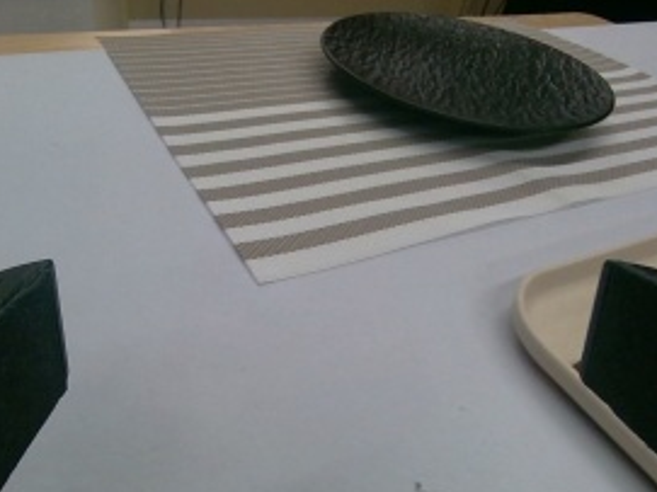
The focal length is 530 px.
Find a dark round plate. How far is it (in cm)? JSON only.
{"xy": [456, 69], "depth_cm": 40.4}
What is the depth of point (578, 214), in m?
0.286
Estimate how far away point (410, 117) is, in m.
0.352
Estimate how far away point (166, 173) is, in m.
0.272
